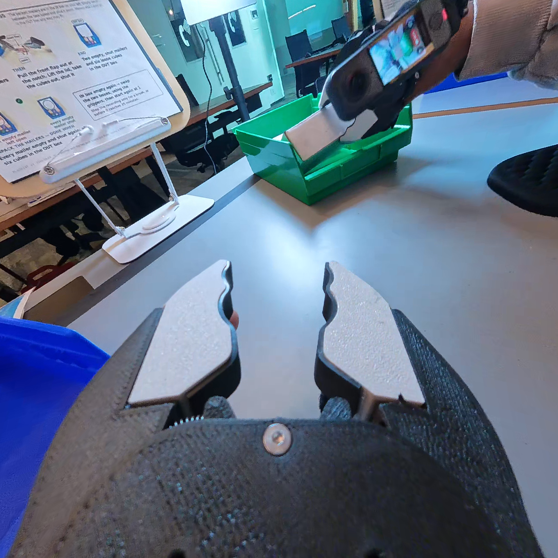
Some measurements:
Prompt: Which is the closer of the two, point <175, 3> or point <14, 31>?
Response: Point <14, 31>.

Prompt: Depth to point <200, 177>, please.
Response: 3.061 meters.

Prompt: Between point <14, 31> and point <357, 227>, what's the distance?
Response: 0.532 meters.

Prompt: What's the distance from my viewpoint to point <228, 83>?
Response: 4.594 meters.

